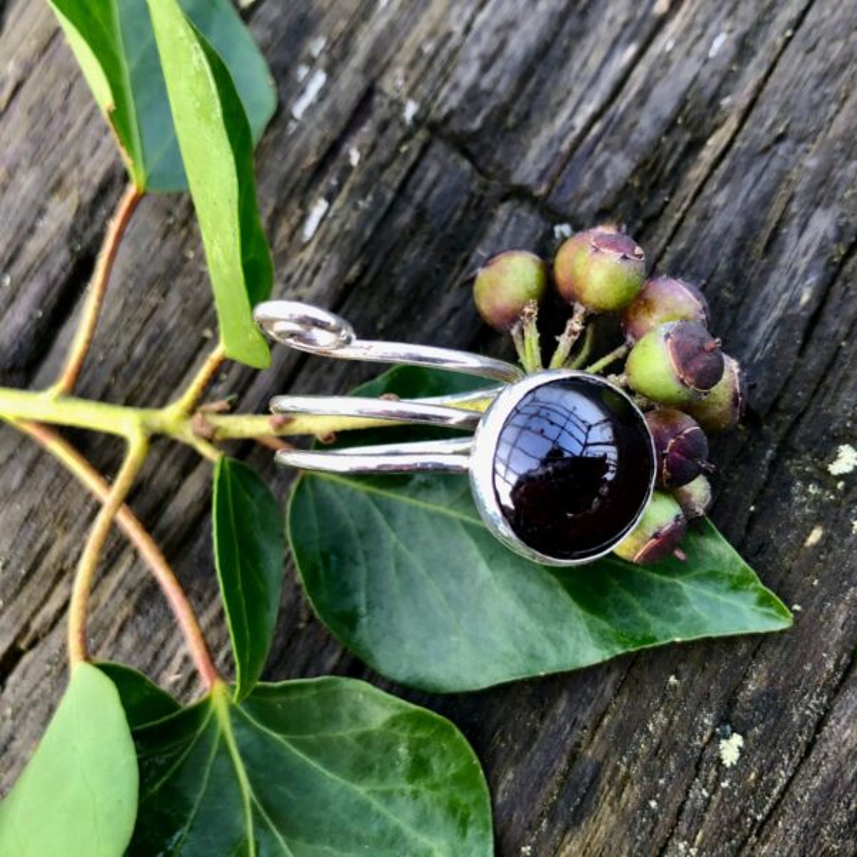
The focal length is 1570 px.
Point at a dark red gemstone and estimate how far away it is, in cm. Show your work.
Location: (573, 467)
Endpoints: (562, 559), (584, 377)
Apparent size = √((584 − 562)² + (559 − 377)²) = 183 px
True size ≈ 1.5 cm
Distance = focal length × true size / apparent size = 1570 × 1.5 / 183 = 12.9 cm
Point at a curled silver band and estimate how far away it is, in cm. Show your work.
Location: (347, 343)
Endpoints: (253, 314), (522, 377)
Apparent size = √((522 − 253)² + (377 − 314)²) = 276 px
True size ≈ 2.3 cm
Distance = focal length × true size / apparent size = 1570 × 2.3 / 276 = 13.1 cm
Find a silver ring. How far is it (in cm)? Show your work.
Location: (514, 447)
Endpoints: (257, 319), (649, 499)
Apparent size = √((649 − 257)² + (499 − 319)²) = 431 px
True size ≈ 3.5 cm
Distance = focal length × true size / apparent size = 1570 × 3.5 / 431 = 12.7 cm
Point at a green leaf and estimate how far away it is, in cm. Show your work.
Location: (490, 592)
Endpoints: (293, 549), (786, 626)
Apparent size = √((786 − 293)² + (626 − 549)²) = 499 px
True size ≈ 4.6 cm
Distance = focal length × true size / apparent size = 1570 × 4.6 / 499 = 14.5 cm
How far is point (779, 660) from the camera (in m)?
0.15
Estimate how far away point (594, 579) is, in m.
0.14
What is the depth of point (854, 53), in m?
0.15
